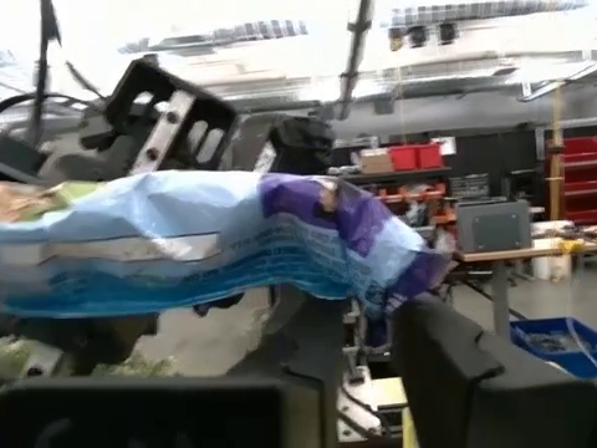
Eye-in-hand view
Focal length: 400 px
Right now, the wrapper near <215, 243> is 4.2 cm from the gripper tips.
